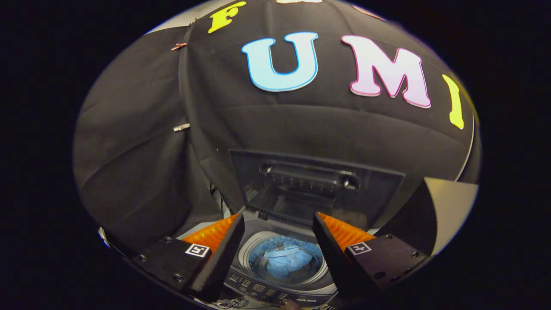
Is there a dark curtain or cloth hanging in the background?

Yes, there is.

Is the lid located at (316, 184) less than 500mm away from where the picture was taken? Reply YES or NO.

YES

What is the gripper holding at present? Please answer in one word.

Nothing

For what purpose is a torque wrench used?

A torque wrench is used to tighten a fastener to a specified torque.

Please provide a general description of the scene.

A wide-angle view shows two gripper fingers with orange inner surfaces above an open machine that resembles a top-loading washer, with blue material inside its round opening. Behind it hangs dark fabric decorated with large, colourful letters.

